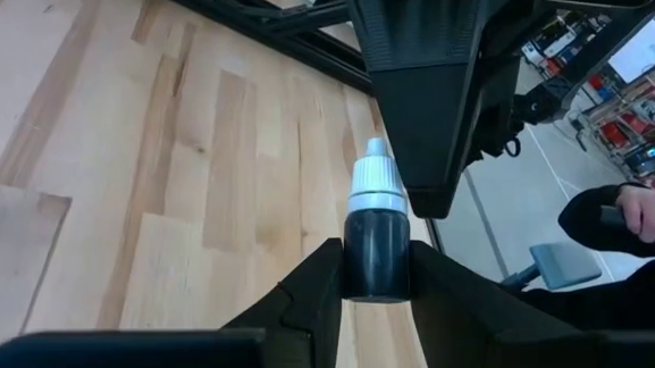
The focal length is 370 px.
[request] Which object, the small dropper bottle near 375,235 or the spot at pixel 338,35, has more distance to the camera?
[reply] spot at pixel 338,35
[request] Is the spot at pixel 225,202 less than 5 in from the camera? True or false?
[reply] False
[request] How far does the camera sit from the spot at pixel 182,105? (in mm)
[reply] 350
